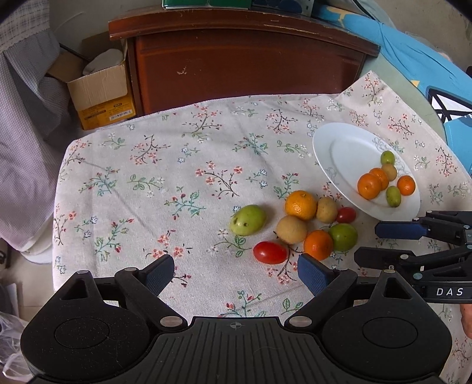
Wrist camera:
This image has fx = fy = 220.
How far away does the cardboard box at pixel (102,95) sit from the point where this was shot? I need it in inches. 13.4
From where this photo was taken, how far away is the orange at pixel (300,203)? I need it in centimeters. 21.7
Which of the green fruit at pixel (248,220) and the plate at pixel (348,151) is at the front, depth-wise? green fruit
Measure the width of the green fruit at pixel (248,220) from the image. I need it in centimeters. 3.5
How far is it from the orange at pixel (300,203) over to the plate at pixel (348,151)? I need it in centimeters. 17.1
